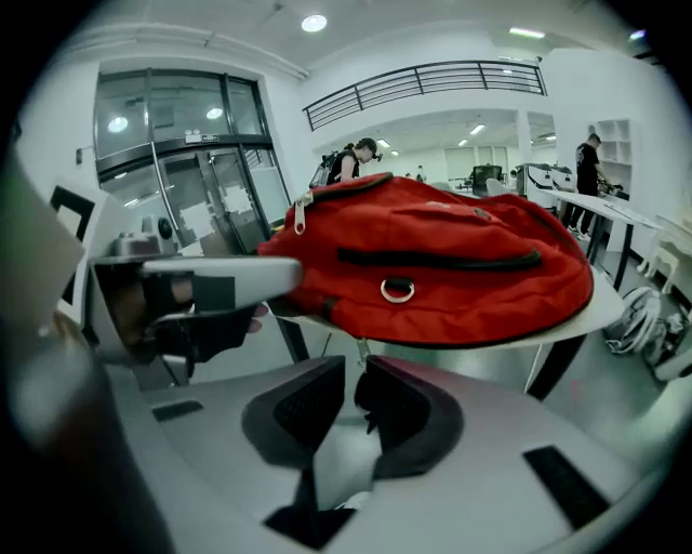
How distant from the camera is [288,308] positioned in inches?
7.80

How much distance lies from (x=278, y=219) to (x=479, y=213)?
4.104 metres

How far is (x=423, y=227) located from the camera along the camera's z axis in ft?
0.454

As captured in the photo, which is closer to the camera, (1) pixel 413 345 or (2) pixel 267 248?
(1) pixel 413 345

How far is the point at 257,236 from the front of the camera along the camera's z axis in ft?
10.116

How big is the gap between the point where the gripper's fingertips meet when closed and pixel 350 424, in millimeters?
805

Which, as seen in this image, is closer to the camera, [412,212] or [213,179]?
[412,212]

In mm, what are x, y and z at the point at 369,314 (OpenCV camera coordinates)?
(16, 34, 145)

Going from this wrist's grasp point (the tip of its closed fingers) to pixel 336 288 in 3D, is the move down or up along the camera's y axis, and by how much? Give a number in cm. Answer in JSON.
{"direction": "up", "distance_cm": 4.1}

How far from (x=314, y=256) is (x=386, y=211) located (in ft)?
0.286

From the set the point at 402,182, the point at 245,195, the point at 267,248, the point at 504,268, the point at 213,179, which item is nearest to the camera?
the point at 504,268

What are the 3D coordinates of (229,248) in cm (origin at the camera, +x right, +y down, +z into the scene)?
(-224.0, -51.5, 256.5)

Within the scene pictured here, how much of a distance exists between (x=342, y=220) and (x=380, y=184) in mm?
110

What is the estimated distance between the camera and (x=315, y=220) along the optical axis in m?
0.158

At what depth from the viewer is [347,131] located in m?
3.308

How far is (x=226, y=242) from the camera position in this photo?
2.501 metres

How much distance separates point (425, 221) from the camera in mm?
141

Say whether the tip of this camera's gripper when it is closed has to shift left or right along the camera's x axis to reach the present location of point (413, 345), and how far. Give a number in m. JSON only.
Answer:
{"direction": "right", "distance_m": 0.058}

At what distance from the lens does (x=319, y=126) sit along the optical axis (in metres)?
3.530

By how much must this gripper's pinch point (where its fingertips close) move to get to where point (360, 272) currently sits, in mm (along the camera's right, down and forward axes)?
(16, -57, 57)

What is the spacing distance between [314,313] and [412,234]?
13.0cm

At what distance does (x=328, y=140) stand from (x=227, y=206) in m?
3.082

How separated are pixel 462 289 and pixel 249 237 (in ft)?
11.795

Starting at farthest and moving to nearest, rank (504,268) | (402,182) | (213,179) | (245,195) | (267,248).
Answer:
(245,195)
(213,179)
(402,182)
(267,248)
(504,268)

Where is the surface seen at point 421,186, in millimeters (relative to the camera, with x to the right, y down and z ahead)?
(124, -161, 260)

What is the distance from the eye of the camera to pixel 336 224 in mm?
156

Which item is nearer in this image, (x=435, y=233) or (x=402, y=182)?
(x=435, y=233)
